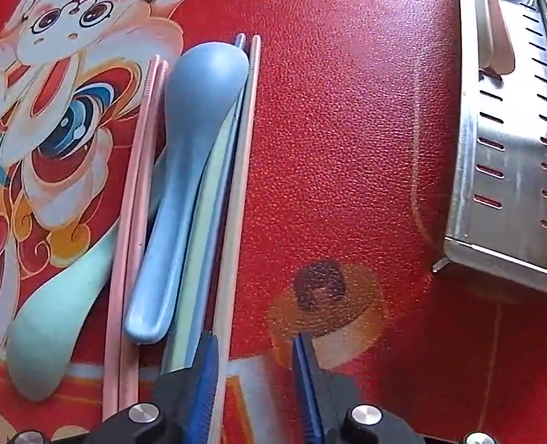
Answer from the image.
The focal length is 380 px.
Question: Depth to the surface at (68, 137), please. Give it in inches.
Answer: 7 inches

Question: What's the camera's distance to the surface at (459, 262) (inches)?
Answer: 4 inches

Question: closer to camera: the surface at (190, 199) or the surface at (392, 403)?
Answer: the surface at (392, 403)

